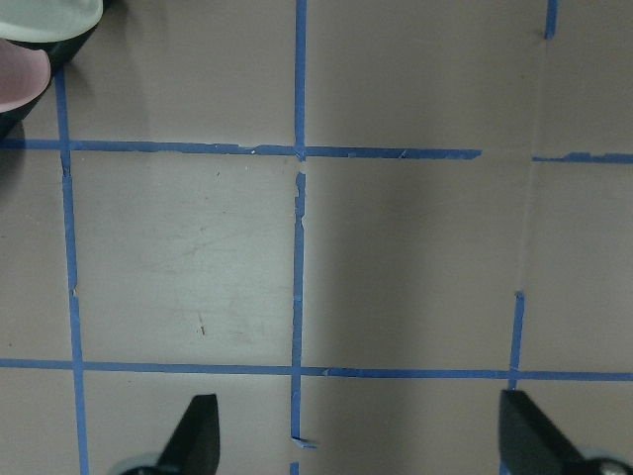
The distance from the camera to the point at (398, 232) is 48.6 centimetres.
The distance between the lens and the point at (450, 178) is 47.7 centimetres.
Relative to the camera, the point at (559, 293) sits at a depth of 49.7 centimetres.
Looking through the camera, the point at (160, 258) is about 48.9 centimetres away.
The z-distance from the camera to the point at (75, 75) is 46.0 centimetres.
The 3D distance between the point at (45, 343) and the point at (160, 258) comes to 16.1 centimetres.
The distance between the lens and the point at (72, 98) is 46.3 centimetres.
